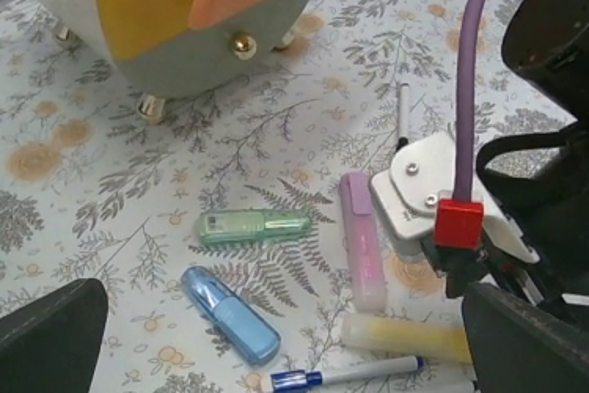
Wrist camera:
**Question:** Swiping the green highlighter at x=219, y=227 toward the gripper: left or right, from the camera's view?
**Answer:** Right.

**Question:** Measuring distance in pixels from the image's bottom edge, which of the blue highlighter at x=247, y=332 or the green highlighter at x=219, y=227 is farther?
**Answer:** The green highlighter.

